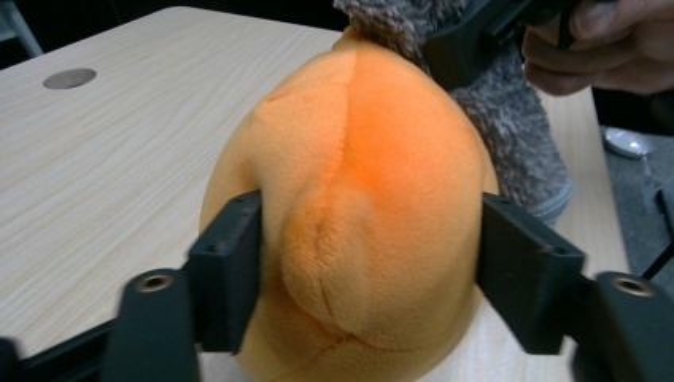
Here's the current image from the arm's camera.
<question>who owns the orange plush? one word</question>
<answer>unknown</answer>
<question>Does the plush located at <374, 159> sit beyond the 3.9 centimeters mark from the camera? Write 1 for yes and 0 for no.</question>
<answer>1</answer>
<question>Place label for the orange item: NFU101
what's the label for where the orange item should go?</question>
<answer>NFU101</answer>
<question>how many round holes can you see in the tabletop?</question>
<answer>just one</answer>
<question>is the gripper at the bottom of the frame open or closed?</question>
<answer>open, jaws apart around the plush</answer>
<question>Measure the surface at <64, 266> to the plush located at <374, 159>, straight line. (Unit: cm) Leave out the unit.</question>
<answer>21.4</answer>
